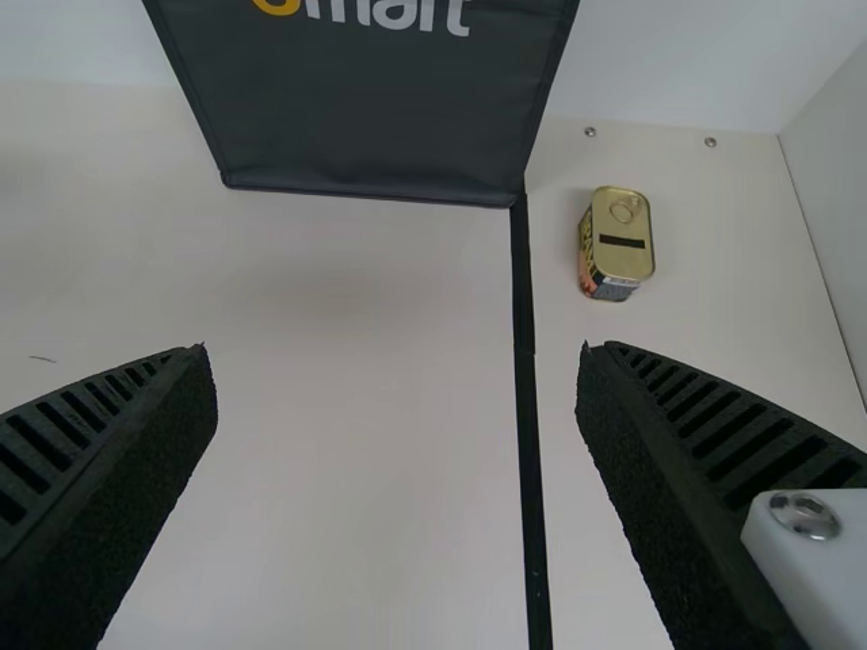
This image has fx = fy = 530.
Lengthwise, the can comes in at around 4 in.
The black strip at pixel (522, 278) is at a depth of 20 in.
